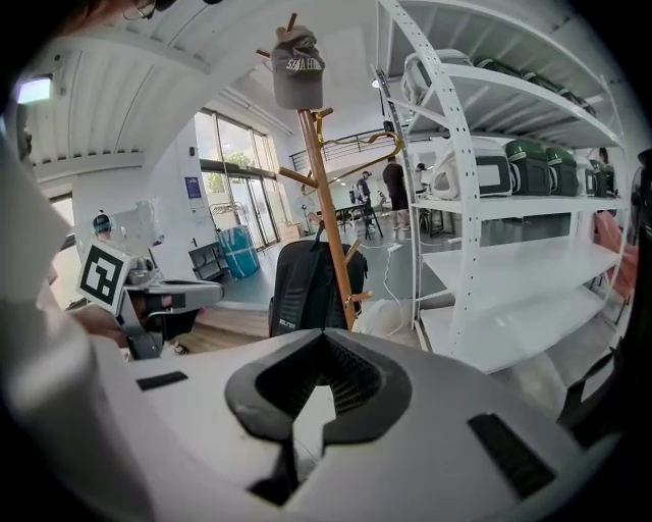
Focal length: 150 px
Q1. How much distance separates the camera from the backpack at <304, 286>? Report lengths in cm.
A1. 39.6 cm.

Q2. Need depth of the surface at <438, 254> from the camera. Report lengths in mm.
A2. About 878 mm from the camera.

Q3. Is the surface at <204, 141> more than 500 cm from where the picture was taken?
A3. No.

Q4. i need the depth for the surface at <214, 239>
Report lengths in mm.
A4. Close to 2763 mm.

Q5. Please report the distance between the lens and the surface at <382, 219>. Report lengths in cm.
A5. I'd estimate 383.2 cm.

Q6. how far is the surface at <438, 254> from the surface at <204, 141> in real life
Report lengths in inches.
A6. 194.0 in or so.

